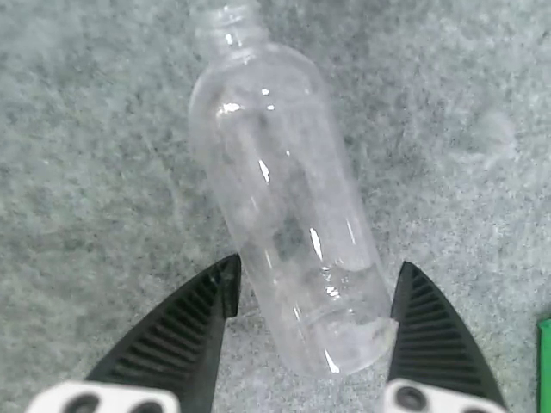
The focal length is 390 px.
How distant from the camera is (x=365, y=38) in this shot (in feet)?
0.47

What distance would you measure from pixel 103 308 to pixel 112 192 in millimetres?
41

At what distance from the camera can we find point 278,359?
0.509ft

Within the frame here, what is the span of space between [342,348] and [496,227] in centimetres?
8.7

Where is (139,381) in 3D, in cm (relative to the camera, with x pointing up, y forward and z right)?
(-3.6, 8.1, -3.0)

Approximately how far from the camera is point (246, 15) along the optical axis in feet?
0.44

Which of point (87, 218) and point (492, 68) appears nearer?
point (87, 218)

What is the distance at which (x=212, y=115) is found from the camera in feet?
0.42

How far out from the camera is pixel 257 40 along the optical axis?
0.438 feet

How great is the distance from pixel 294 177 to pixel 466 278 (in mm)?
95

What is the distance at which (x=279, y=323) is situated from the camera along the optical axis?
149 millimetres

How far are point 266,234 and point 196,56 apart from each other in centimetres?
6.6

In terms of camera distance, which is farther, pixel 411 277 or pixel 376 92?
pixel 376 92

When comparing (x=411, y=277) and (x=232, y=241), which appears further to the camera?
(x=232, y=241)

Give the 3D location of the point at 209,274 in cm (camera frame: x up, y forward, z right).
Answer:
(-2.0, 11.7, -2.2)

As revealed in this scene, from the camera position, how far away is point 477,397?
75 millimetres

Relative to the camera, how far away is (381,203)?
0.16 meters
